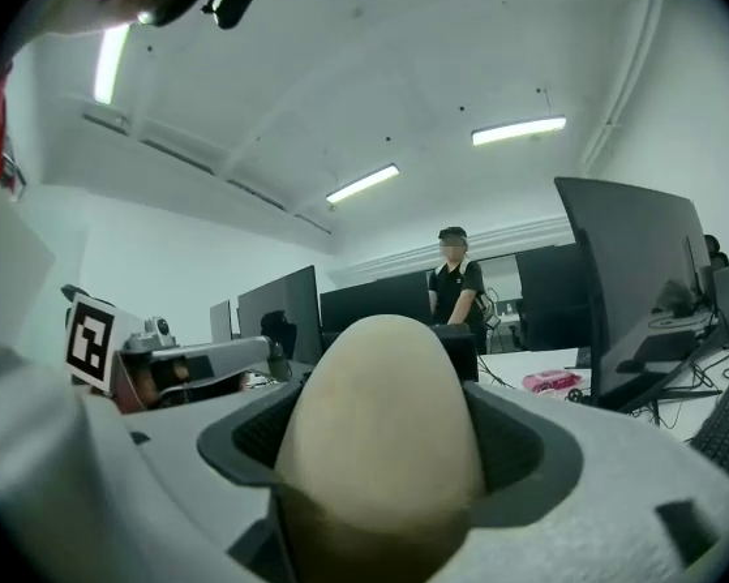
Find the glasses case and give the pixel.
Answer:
(381,450)

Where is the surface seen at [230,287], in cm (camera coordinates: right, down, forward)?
(-200.5, -5.4, 265.6)

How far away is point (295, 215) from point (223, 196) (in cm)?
154.6

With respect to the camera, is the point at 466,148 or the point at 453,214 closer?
the point at 466,148

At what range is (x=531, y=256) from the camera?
581 mm

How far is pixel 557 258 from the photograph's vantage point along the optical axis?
517mm

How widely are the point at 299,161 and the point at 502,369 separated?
3.542 metres

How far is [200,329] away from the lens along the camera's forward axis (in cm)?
217.9

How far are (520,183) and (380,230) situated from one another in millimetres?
2817

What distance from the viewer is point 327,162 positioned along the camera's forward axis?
2826 millimetres

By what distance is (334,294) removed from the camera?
103.9cm

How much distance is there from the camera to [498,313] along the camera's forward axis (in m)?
2.732

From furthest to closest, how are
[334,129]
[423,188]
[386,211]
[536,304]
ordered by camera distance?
[386,211] → [423,188] → [334,129] → [536,304]

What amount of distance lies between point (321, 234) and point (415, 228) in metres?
2.244

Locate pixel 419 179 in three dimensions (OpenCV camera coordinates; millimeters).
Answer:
(992, -2082, 3258)

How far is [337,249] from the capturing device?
480.5 centimetres

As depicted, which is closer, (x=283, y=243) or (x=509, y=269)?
(x=509, y=269)

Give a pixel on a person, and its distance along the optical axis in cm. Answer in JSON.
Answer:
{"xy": [455, 288], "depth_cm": 130.4}

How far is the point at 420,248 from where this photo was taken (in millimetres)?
3254
